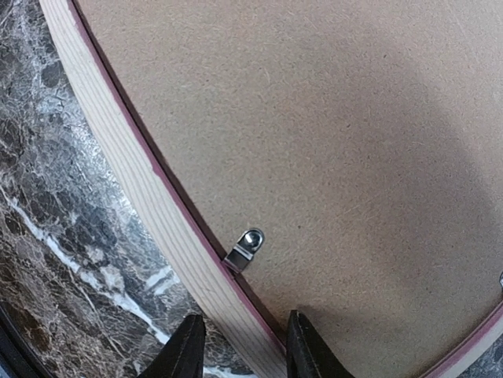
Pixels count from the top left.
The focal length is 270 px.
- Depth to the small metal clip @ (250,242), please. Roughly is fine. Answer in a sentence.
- From the lens, the small metal clip @ (250,242) is about 10 cm away.
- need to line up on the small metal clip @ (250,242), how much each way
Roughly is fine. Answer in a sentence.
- The horizontal and vertical correction to target the small metal clip @ (250,242) is 0 cm to the right and 3 cm up.
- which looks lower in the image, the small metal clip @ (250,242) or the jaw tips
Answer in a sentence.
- In the image, the jaw tips appear lower than the small metal clip @ (250,242).
